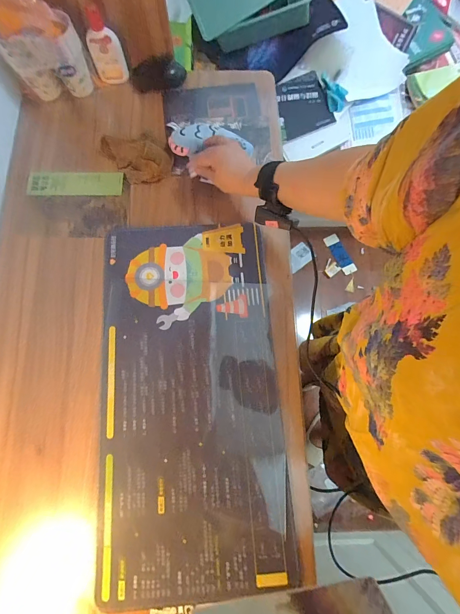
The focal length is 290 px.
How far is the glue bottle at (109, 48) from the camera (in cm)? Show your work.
Opposite edges: (87, 2), (117, 84)
True size ≈ 17.5 cm
Size in pixels = √((117 − 87)² + (84 − 2)²) = 87 px
Distance from the camera = focal length × true size ÷ size in pixels = 290 × 17.5 ÷ 87 = 58.3 cm
